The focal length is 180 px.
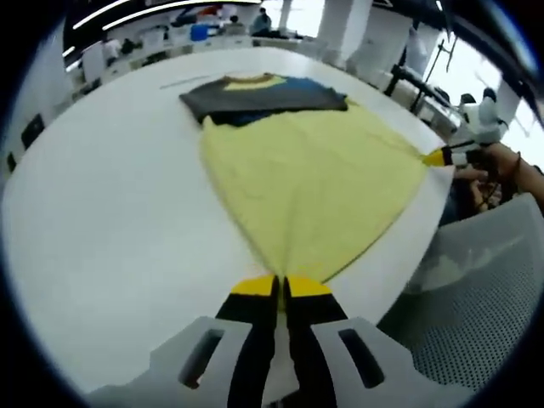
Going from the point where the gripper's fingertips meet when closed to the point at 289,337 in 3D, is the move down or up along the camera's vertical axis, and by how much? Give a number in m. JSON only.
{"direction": "down", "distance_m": 0.042}

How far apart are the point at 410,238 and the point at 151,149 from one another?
323mm

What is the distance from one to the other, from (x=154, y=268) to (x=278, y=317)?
0.326 feet

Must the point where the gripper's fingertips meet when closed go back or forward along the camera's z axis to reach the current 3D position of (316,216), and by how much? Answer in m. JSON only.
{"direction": "forward", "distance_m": 0.031}

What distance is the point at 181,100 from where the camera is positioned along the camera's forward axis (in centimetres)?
26.5

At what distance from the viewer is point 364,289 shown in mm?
121

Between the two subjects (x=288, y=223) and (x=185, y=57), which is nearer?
(x=288, y=223)

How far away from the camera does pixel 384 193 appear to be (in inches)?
7.42

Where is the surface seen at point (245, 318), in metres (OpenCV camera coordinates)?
(-0.015, 0.052, 0.065)

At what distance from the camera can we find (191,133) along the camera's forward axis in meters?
0.20

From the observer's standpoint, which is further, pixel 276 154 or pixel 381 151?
pixel 381 151

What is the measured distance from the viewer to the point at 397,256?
141 millimetres

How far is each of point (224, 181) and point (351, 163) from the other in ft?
0.49

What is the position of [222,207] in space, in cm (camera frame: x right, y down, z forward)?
(-4.8, 0.7, 14.8)

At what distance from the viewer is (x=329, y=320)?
0.205 feet

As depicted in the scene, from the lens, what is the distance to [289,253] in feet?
0.43

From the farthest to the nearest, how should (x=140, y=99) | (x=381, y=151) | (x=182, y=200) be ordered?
(x=140, y=99), (x=381, y=151), (x=182, y=200)

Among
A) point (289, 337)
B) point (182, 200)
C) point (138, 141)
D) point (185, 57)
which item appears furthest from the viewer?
point (185, 57)

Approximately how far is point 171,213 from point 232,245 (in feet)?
0.21

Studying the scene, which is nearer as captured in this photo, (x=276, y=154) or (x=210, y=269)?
(x=210, y=269)

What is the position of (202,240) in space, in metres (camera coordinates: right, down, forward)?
(-0.059, 0.031, 0.129)

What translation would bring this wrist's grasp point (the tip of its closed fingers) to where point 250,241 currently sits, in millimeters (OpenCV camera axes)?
(-19, -18, 10)

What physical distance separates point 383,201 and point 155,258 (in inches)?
9.04

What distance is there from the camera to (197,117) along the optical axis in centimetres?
21.8

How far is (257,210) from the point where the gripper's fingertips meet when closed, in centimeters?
5.2

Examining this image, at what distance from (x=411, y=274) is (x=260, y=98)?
0.33 metres

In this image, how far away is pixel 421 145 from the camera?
1.009 feet
